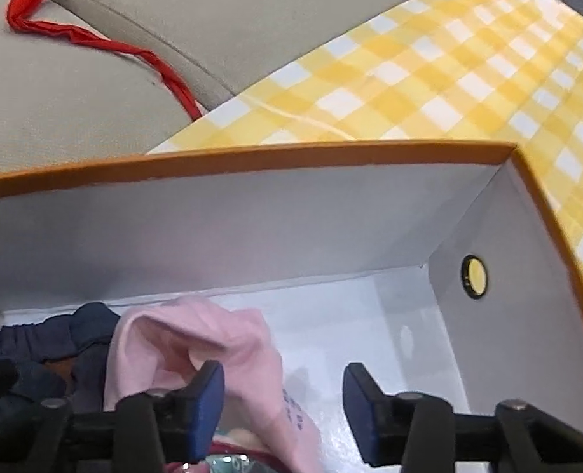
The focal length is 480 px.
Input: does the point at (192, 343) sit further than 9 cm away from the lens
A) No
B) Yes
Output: B)
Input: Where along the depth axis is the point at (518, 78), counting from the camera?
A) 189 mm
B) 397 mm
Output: B)
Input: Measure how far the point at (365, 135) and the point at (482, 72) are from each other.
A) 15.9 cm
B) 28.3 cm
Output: A)
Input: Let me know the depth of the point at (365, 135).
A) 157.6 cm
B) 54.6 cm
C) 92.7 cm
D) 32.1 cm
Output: D)
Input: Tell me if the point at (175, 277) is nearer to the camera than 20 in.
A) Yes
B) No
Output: A)
